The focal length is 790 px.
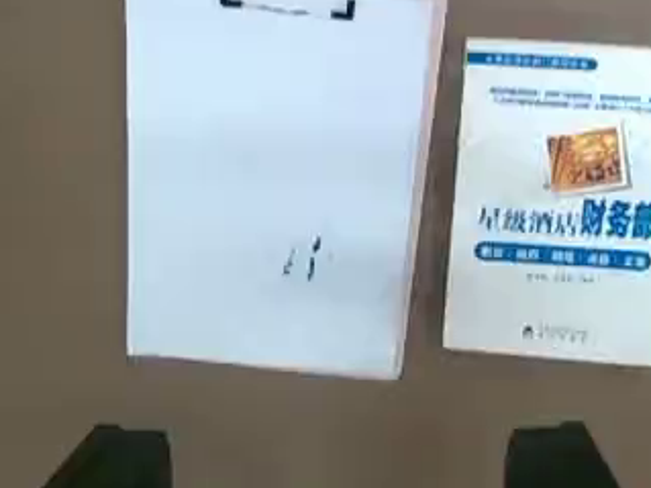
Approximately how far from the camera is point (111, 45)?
1.911 feet

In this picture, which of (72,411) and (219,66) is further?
(72,411)

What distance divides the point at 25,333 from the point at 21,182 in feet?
0.418

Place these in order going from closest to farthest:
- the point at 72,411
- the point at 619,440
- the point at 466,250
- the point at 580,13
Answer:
the point at 580,13
the point at 466,250
the point at 619,440
the point at 72,411

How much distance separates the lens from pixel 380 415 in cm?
65.9

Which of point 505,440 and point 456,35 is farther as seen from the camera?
point 505,440

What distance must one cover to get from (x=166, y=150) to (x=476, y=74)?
0.236 meters

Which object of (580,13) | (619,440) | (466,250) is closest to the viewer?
(580,13)

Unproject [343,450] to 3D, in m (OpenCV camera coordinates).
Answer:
(0.017, 0.171, 0.673)

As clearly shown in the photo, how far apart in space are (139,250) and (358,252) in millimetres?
170

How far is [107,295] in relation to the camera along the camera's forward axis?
2.128ft

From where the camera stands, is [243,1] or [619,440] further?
[619,440]

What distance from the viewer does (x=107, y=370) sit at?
671 millimetres

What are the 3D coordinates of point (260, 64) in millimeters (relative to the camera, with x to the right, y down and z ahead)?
(-46, -129, 566)

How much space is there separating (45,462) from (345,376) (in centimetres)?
27.1

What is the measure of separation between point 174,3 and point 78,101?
0.108 m

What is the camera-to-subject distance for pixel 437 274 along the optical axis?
2.006 feet

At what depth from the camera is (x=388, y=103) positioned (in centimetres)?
56.5

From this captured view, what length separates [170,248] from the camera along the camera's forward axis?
62.5cm

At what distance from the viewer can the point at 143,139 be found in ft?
1.957

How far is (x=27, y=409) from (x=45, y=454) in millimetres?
44

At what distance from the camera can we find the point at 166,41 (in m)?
0.568

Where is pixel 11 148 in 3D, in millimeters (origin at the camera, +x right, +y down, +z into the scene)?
(-238, -74, 617)
